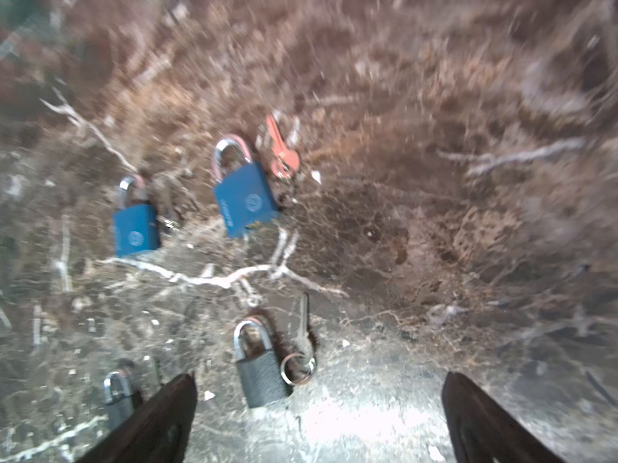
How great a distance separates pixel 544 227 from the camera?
0.119m

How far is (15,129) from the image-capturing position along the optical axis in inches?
12.00

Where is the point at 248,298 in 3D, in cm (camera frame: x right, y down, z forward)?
(-4.1, 4.3, 17.9)

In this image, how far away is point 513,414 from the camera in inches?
4.68

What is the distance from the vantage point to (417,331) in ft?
0.451

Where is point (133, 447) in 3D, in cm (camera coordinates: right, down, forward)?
(-4.3, 5.0, 6.4)

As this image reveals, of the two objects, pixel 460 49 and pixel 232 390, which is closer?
pixel 460 49

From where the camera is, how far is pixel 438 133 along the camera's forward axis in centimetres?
13.9

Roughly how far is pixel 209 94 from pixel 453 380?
0.222 meters

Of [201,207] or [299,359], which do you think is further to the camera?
[201,207]

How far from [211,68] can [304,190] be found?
0.119 meters

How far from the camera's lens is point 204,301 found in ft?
0.633

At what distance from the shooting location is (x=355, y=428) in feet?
0.481

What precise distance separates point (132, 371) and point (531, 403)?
0.274 meters

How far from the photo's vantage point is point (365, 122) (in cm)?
15.5

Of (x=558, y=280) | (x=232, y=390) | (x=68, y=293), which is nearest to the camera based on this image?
(x=558, y=280)

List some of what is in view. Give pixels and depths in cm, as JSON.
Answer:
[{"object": "dark padlock", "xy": [261, 372], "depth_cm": 15.8}, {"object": "loose key", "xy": [281, 147], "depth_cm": 17.3}, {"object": "silver key", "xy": [303, 320], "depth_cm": 16.0}, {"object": "bench", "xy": [472, 240], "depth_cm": 13.0}]

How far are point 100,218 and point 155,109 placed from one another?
10.6 centimetres
